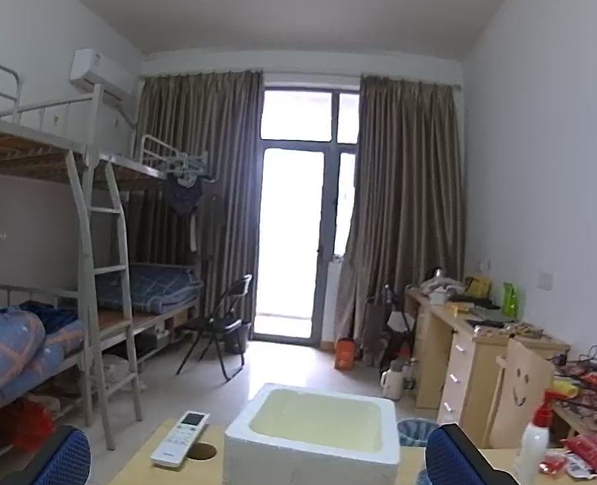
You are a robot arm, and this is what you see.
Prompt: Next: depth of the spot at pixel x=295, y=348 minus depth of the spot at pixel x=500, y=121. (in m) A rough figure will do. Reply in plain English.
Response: About 1.0 metres further away.

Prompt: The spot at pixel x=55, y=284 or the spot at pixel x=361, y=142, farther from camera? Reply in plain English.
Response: The spot at pixel x=361, y=142 is the more distant one.

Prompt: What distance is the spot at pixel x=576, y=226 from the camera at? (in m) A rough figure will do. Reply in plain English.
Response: It's roughly 1.7 metres from the lens.

